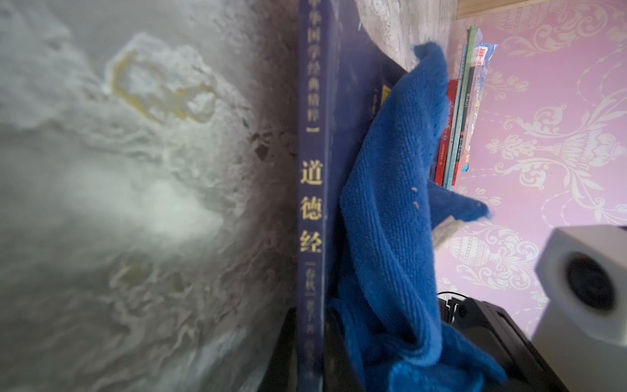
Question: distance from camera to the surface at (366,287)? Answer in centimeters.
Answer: 8.9 cm

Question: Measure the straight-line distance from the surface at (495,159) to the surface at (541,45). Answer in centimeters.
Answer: 24.4 cm

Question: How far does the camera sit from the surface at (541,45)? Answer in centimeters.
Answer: 49.0 cm

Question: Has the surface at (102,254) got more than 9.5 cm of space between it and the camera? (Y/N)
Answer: N

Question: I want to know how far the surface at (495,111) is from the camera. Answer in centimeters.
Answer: 55.2 cm

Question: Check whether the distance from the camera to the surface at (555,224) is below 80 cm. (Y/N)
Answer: Y

